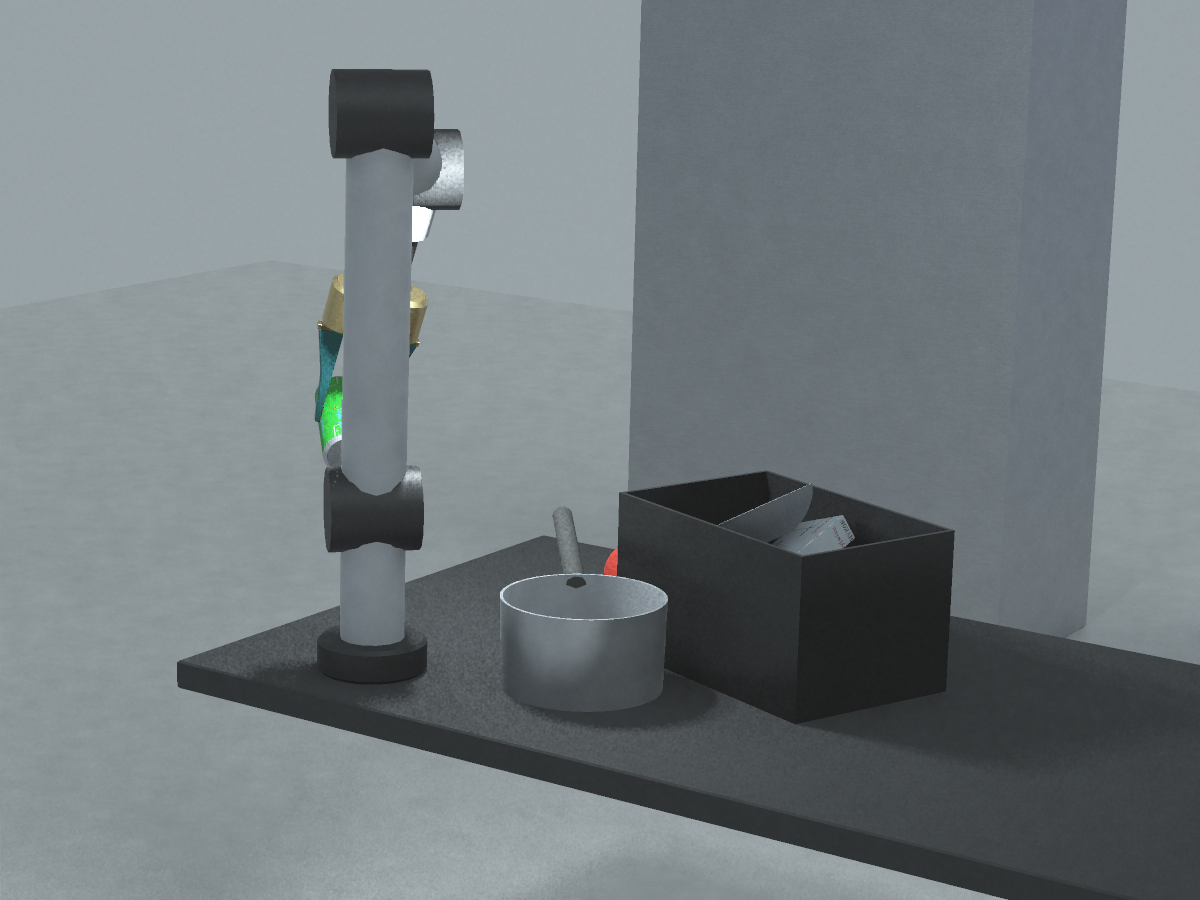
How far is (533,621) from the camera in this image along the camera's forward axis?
274.7 cm

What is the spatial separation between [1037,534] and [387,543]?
2.409m

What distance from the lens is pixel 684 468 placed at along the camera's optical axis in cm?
523.2

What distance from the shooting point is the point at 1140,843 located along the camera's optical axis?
7.994 ft

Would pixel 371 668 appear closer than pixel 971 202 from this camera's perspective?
Yes

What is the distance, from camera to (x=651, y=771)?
8.491 ft

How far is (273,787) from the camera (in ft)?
14.087

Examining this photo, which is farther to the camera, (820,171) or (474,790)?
(820,171)

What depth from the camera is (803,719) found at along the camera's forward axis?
107.77 inches

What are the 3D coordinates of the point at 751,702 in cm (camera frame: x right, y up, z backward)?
(15.1, -25.2, -278.5)

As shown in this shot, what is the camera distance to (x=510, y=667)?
2786 mm

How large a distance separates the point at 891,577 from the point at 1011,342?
210.3 centimetres

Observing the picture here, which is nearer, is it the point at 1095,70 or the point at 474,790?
the point at 474,790

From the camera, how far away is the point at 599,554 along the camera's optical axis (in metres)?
3.335

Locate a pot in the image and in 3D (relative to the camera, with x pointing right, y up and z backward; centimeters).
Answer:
[581,647], at (-1.8, -19.4, -273.7)

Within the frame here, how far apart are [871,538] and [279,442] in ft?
12.586

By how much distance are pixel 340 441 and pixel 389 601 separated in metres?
0.294

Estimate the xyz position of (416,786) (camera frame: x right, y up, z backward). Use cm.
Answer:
(-28.4, -52.1, -431.4)
